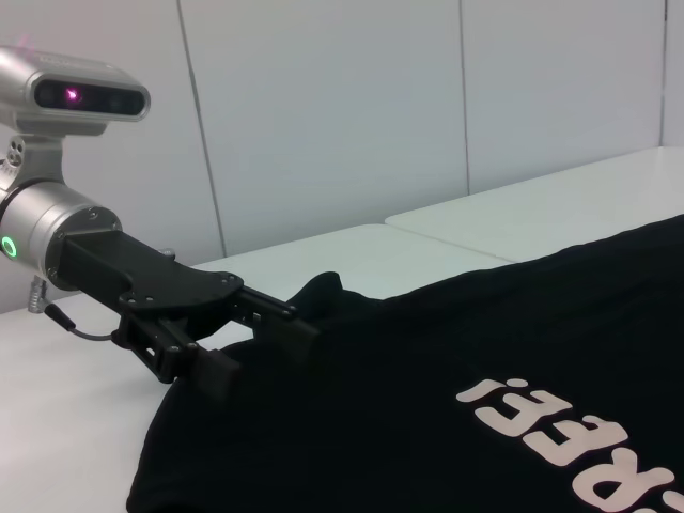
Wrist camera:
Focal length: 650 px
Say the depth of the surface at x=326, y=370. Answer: 47 cm
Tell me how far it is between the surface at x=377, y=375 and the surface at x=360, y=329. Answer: 7 cm
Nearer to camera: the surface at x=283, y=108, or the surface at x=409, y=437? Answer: The surface at x=409, y=437
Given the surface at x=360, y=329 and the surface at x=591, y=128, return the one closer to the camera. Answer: The surface at x=360, y=329
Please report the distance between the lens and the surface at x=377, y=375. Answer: 46 cm
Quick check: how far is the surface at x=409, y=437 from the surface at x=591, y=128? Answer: 87 cm
